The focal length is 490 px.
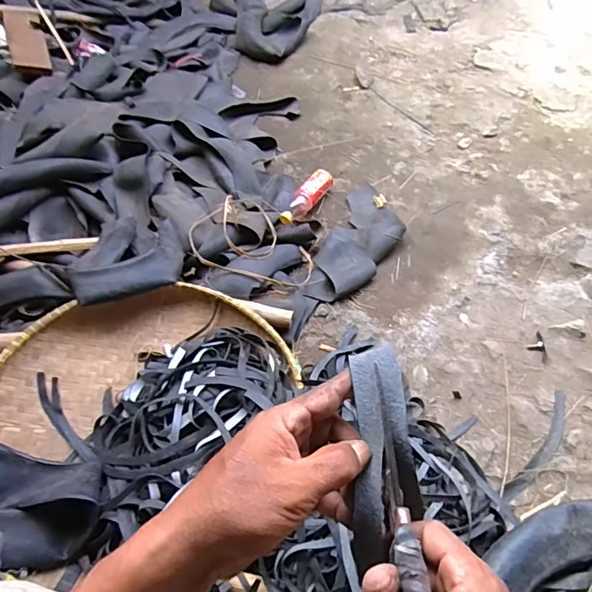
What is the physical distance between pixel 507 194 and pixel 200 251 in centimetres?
74.6

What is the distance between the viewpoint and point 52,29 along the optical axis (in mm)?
1476

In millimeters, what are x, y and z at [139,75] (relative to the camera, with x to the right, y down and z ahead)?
(-431, -613, 1418)

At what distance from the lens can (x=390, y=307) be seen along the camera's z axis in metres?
1.047

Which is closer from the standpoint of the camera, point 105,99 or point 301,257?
point 301,257

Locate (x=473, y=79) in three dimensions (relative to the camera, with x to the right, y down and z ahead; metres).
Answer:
(0.517, -0.629, 1.402)

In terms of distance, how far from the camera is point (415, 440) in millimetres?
767

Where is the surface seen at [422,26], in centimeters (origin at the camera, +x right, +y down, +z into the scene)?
(41.1, -87.1, 157.9)

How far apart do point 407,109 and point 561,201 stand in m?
0.507

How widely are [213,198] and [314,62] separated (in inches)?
24.91

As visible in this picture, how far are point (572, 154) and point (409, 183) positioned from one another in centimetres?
42.3

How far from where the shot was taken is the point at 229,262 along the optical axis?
1.087m

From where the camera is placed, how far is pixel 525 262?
104.6 cm

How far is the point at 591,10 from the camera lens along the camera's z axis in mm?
1457

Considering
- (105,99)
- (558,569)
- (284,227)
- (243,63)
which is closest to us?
(558,569)

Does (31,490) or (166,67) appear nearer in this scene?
(31,490)

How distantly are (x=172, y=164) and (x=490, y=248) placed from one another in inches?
30.88

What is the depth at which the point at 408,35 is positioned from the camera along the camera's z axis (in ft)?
5.113

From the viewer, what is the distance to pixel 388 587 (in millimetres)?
237

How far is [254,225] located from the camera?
112.8 cm

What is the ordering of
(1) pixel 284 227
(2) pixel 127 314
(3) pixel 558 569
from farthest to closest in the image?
(1) pixel 284 227
(2) pixel 127 314
(3) pixel 558 569

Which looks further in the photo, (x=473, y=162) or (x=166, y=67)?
(x=166, y=67)

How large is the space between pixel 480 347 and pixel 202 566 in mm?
789
